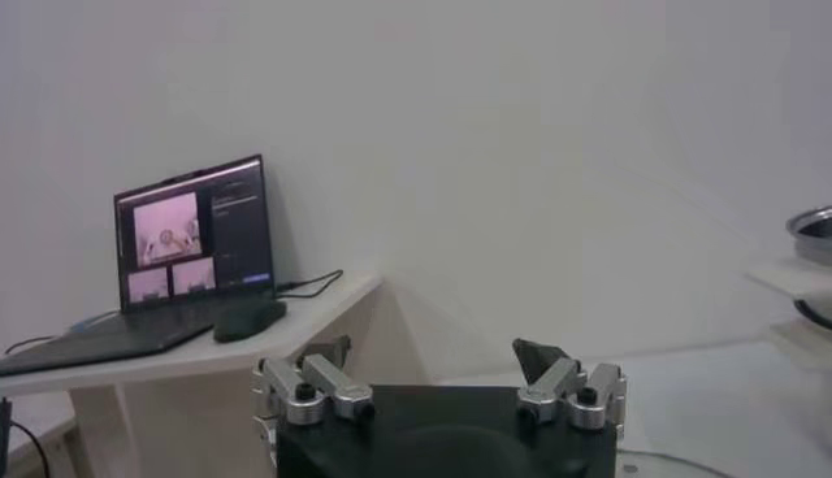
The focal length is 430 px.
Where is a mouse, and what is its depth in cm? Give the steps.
Pixel: (247, 318)
Opposite edges: (213, 330), (287, 309)
Apparent size = √((287 - 213)² + (330 - 309)²) = 77 px
Actual size ≈ 9.3 cm
Depth = focal length · actual size / apparent size = 430 · 9.3 / 77 = 51.9 cm
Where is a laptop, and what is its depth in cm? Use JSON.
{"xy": [191, 220], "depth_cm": 78.8}
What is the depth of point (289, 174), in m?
0.773
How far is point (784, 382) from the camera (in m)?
0.525
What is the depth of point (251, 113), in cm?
77.5
